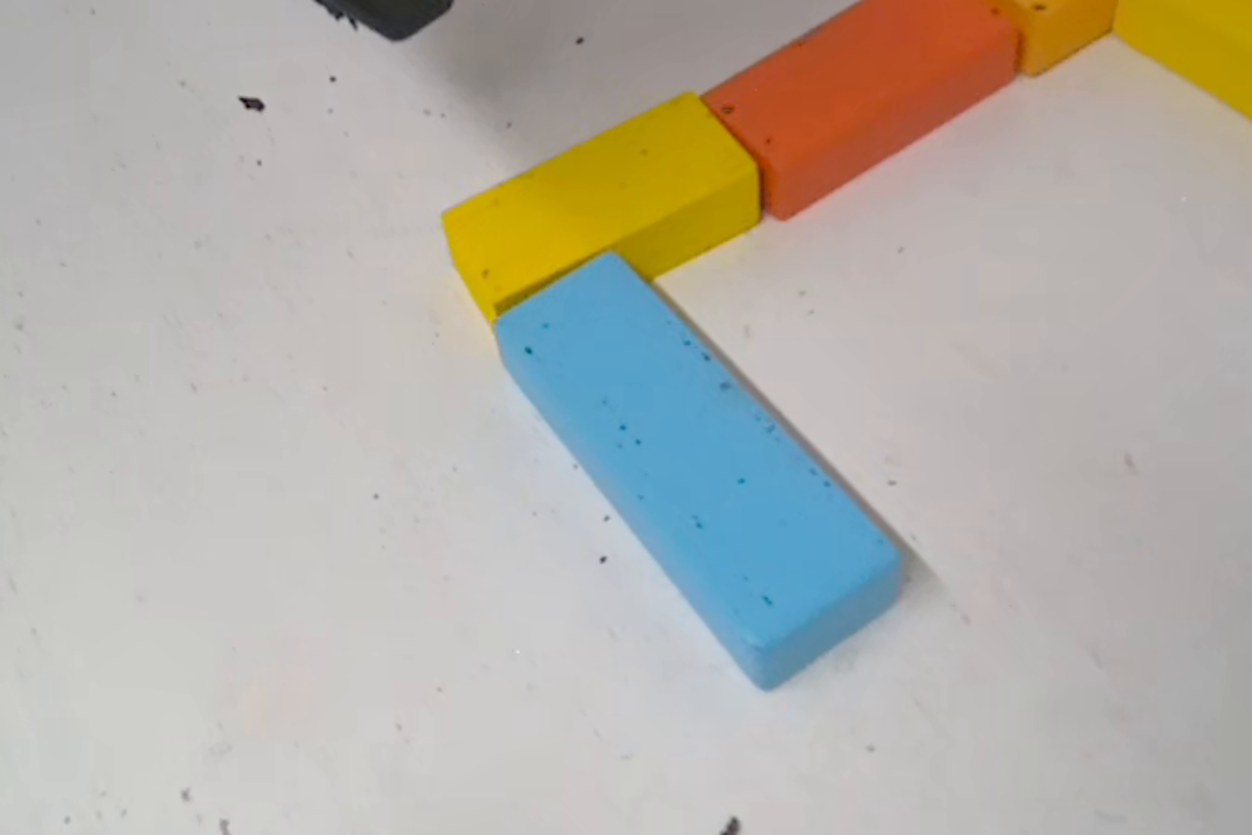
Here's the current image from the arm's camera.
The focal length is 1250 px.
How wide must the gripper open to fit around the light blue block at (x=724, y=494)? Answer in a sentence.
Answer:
The real-world width of the light blue block at (x=724, y=494) is close to 3.2 cm.
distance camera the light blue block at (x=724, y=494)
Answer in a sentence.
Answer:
The range from the camera to the light blue block at (x=724, y=494) is 21.4 cm.
